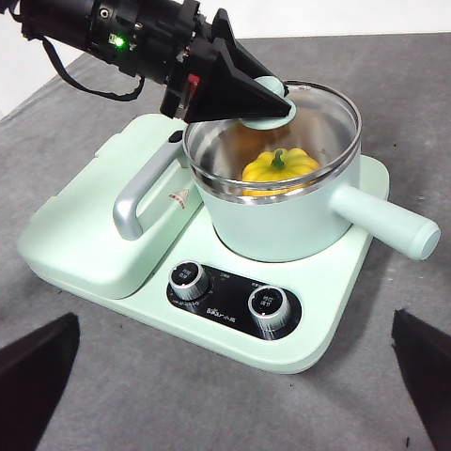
Q: How far forward of the tool tip is the black control strip at <224, 303>, along the tool axis? Tell me briefly.
A: Estimated 0.223m.
Q: How far do the arm's fingertips sit from the yellow pumpkin at <278, 164>? Tell me briefly.
A: My estimate: 0.297m.
Q: Should the TCP slide left or right to align with the black control strip at <224, 303>? Tell me briefly.
A: From what I can see, left.
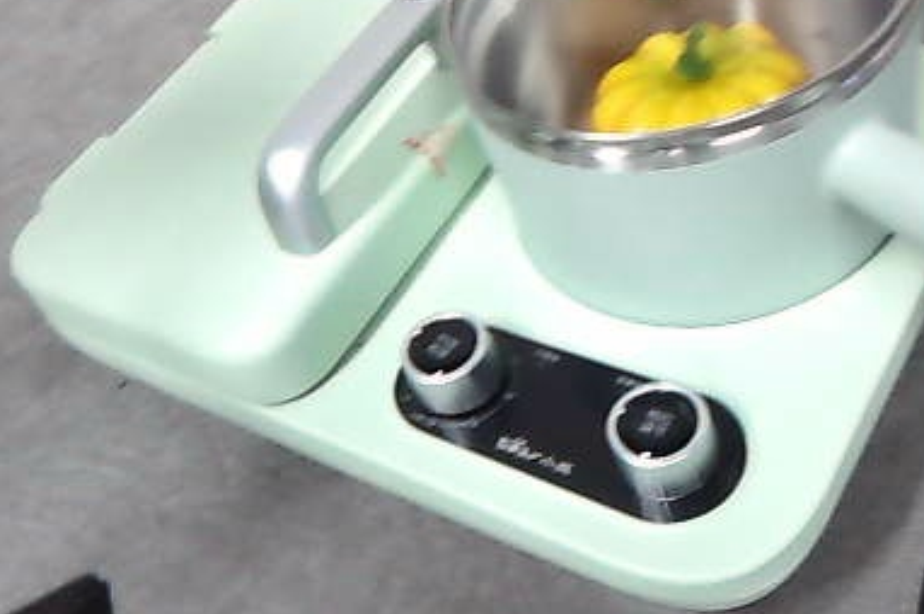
Q: How far forward of the tool tip is the yellow pumpkin at <700, 73>, along the tool axis? Tell me briefly.
A: Estimated 0.292m.
Q: How far do the arm's fingertips sit from the black control strip at <538, 429>? Tell me briefly.
A: My estimate: 0.250m.
Q: Should the TCP slide left or right to align with the yellow pumpkin at <700, 73>? Tell me briefly.
A: From what I can see, right.
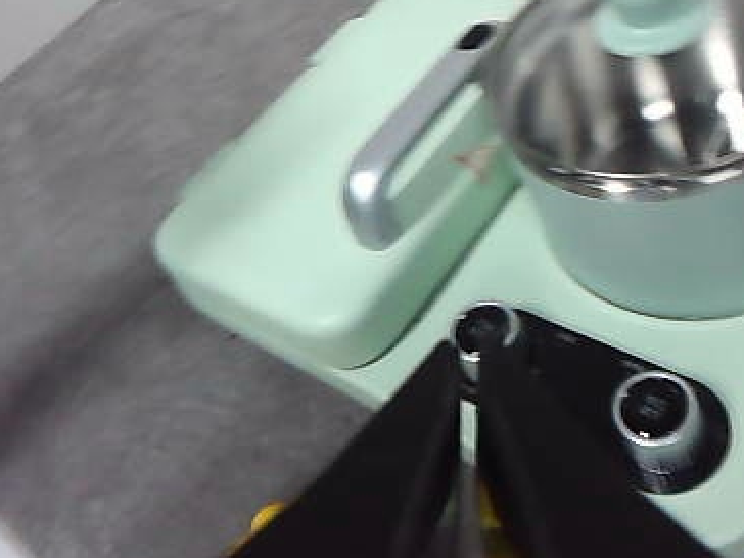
Q: How far forward of the tool tip is the lid at <689, 54>, along the tool axis? Tell me briefly.
A: Estimated 0.269m.
Q: Should the TCP slide left or right to align with the lid at <689, 54>? Tell me briefly.
A: From what I can see, right.
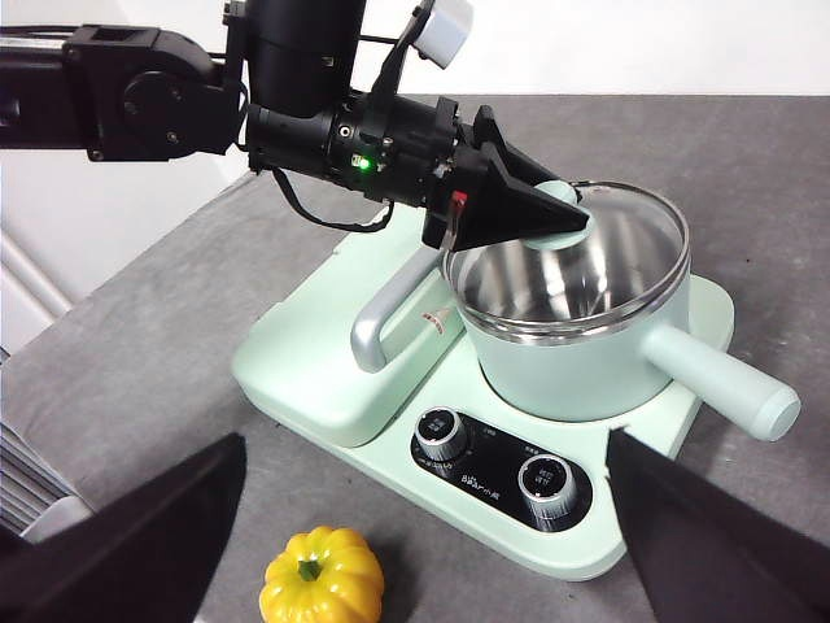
Q: How far forward of the tool tip is the lid at <540, 308>, along the tool axis? Tell me briefly.
A: Estimated 0.274m.
Q: Should the TCP slide left or right to align with the steel pot at <558, 356>? Tell me briefly.
A: From what I can see, right.
